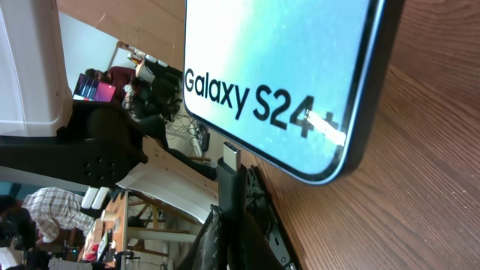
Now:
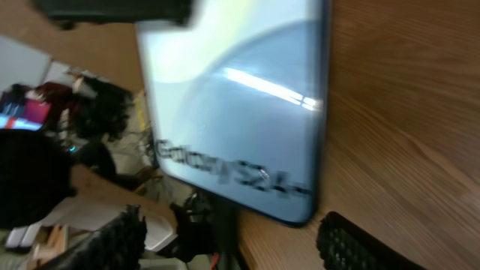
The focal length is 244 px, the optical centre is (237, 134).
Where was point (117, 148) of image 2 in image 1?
[170, 130]
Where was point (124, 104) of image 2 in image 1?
[177, 88]
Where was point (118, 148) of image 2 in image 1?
[171, 130]
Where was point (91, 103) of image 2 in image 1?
[149, 87]
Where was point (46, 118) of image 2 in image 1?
[112, 99]
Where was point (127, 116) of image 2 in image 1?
[179, 100]
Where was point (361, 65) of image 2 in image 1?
[449, 47]
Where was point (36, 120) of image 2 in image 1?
[105, 100]
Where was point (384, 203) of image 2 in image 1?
[468, 209]
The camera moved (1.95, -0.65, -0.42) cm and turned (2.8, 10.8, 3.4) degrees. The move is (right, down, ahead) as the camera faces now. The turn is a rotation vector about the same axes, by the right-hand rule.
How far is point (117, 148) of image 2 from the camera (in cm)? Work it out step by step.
Match in image 1: (170, 130)
Lens distortion: small
Corrected for the turn = (170, 130) rotated by (-2.8, -10.8, -3.4) degrees = (117, 148)
Parallax in x = 117 - 117 = 0 px, too small to triangulate
Depth ≈ 326.9 cm
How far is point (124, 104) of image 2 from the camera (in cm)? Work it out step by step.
Match in image 1: (177, 88)
Lens distortion: small
Corrected for the turn = (177, 88) rotated by (-2.8, -10.8, -3.4) degrees = (123, 103)
Parallax in x = 123 - 124 = -1 px, too small to triangulate
Depth ≈ 340.8 cm
